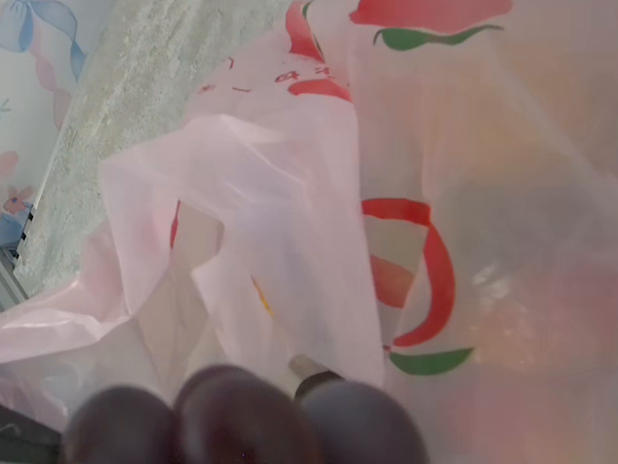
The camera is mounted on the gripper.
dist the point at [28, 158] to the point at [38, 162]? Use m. 0.019 m
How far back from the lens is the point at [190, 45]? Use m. 0.437 m
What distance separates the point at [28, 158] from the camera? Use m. 0.566 m
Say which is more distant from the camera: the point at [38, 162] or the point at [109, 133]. The point at [38, 162]
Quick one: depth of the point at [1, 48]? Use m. 0.468 m
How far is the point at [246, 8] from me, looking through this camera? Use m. 0.410 m
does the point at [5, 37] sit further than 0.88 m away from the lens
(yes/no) No
